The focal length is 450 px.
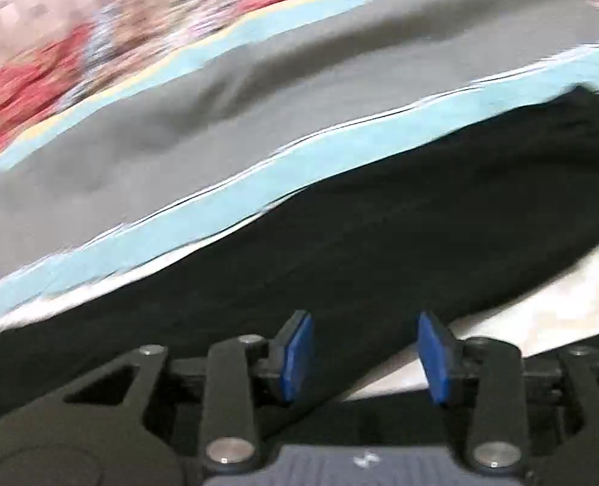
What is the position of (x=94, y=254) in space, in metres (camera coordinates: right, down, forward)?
(-0.262, 0.017, 0.533)

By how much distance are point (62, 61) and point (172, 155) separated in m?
0.649

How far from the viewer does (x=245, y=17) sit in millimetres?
598

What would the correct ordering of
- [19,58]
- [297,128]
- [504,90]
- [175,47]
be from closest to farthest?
[504,90]
[297,128]
[175,47]
[19,58]

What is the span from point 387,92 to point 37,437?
0.465 metres

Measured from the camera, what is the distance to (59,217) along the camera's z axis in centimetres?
63.1

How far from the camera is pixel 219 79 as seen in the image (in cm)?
54.5

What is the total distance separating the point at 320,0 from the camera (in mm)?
544

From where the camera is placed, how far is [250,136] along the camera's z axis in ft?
1.743

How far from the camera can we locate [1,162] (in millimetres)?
740

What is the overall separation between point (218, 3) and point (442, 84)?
63.1 cm

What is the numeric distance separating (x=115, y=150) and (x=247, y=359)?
0.592 meters

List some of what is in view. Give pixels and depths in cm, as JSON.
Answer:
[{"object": "grey quilted blanket", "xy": [312, 67], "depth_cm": 51.2}]

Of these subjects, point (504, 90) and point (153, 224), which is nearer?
point (504, 90)

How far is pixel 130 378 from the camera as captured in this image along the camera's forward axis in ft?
0.281

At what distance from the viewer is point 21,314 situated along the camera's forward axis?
20.61 inches

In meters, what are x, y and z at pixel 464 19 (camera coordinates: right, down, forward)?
(0.187, -0.261, 0.454)

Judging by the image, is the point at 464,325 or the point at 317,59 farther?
the point at 317,59
